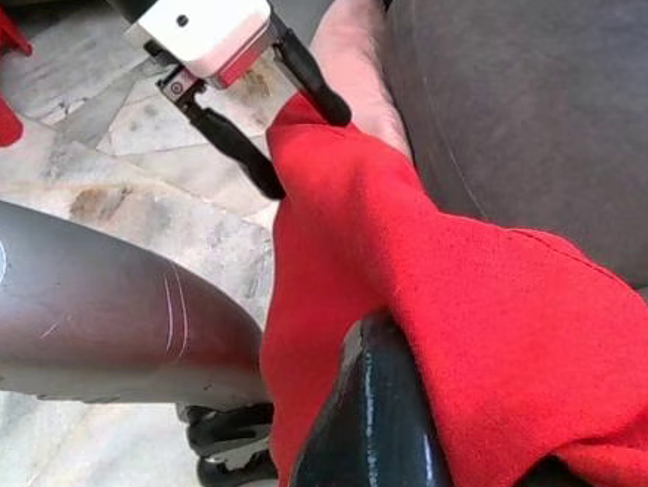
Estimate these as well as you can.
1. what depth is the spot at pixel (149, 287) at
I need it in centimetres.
34.4
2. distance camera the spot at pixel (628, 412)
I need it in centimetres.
5.8
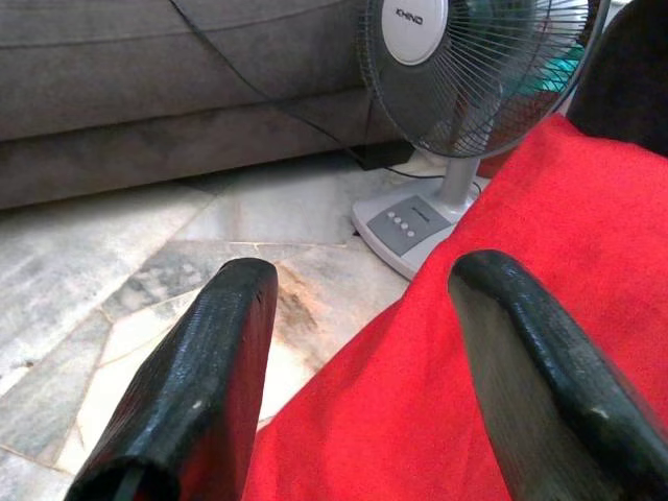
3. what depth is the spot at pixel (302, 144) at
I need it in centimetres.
78.9
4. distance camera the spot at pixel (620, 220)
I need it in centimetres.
27.8
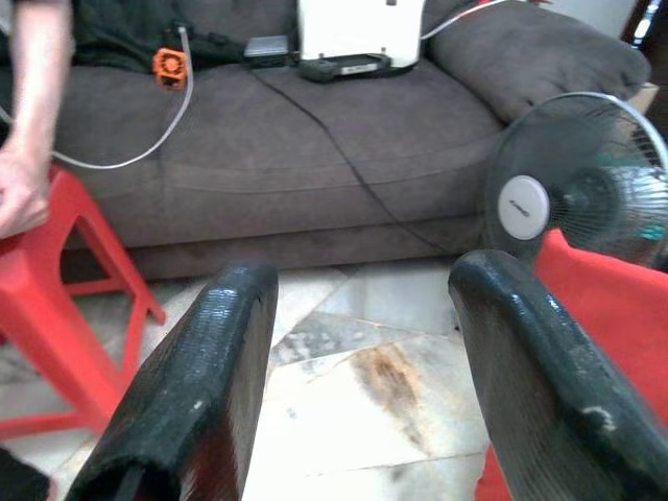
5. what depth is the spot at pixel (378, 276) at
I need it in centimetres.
107.6
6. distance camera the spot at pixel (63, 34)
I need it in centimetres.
55.9
